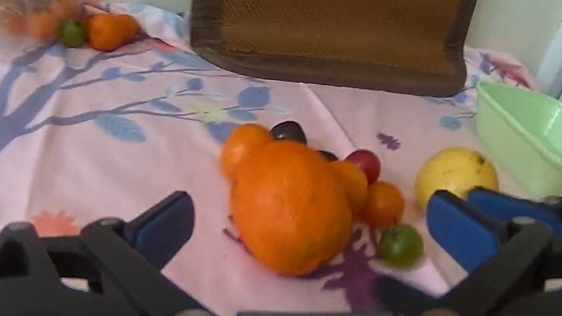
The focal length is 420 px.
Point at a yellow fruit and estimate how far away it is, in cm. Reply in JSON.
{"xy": [455, 176], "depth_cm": 27.3}
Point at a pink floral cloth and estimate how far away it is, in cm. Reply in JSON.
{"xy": [82, 139], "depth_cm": 25.5}
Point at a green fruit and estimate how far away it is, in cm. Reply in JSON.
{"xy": [399, 244], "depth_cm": 23.6}
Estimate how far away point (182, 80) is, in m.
0.374
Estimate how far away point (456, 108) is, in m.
0.510
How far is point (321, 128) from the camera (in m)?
0.367
